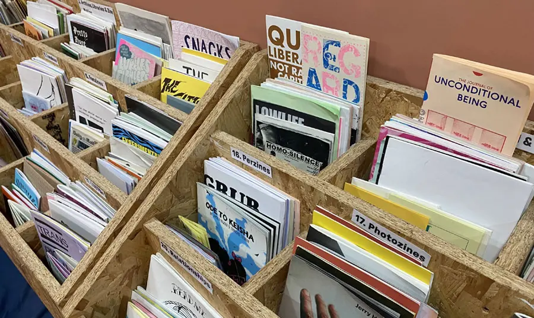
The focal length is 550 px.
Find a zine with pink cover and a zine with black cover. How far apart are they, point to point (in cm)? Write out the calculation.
Zine with pink cover: at (334, 62), depth ≈ 107.7 cm
Zine with black cover: at (291, 115), depth ≈ 113.1 cm
Gap across the image ≈ 12.9 cm
Depth gap = 113.1 - 107.7 = 5.4 cm
Straight-line distance = sqrt(gap across the image^2 + depth gap^2) = sqrt(12.9^2 + 5.4^2) = 14.0 cm
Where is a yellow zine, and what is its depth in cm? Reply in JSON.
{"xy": [373, 248], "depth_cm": 91.7}
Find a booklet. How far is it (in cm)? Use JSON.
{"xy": [234, 234], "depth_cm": 112.8}
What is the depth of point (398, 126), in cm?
100.8
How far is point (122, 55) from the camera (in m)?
1.483
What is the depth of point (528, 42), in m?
0.894
